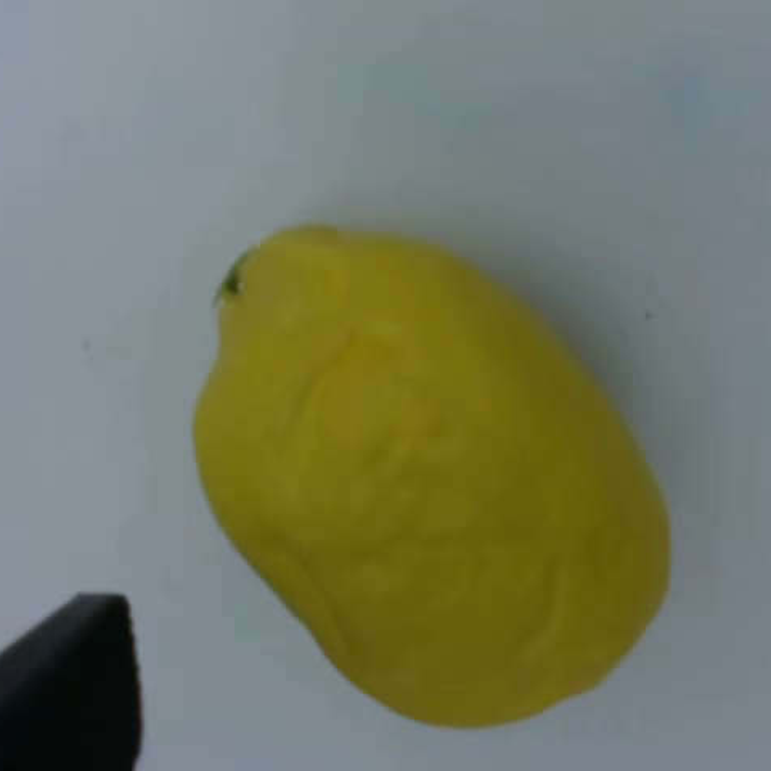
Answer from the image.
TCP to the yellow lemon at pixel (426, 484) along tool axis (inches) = 1.1
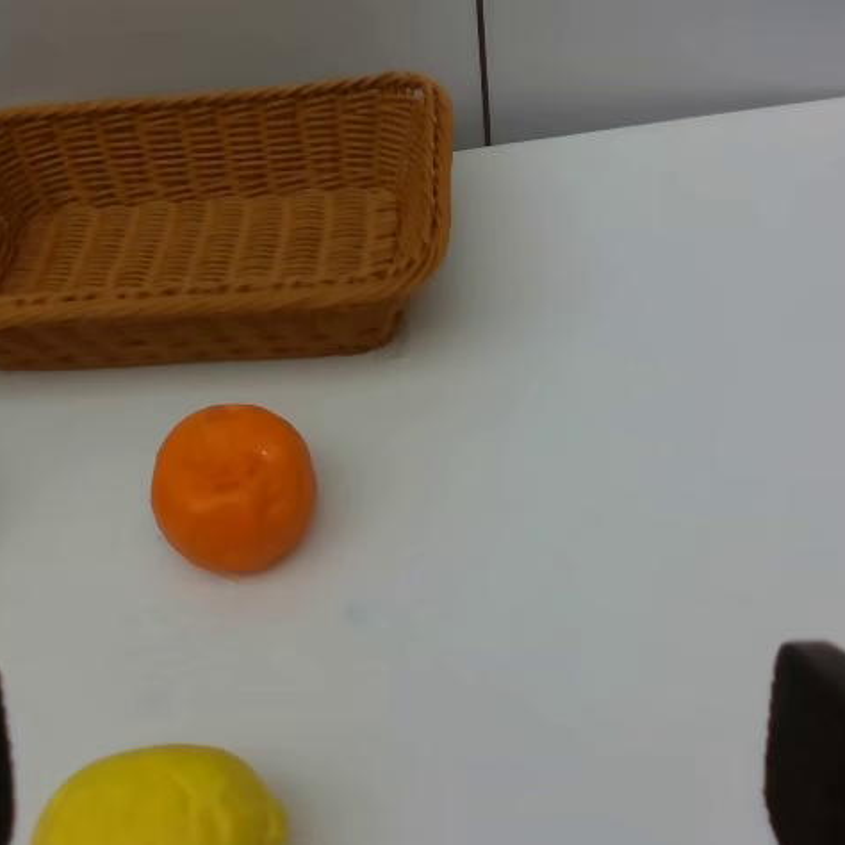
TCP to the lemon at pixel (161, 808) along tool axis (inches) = 6.9
